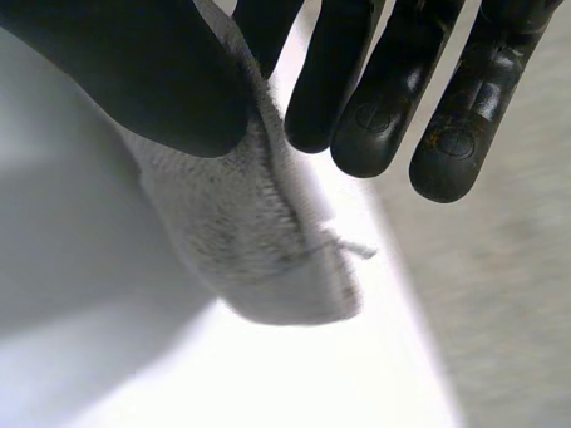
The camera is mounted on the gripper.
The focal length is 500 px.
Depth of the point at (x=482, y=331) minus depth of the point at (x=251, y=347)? approximately 31.0 cm
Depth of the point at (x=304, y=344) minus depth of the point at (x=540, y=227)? approximately -20.4 cm
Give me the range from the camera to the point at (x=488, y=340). approximately 63.6 cm
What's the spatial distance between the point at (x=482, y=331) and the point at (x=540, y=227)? approximately 15.3 cm
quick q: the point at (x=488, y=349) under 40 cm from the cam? no
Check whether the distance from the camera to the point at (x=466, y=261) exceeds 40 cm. yes
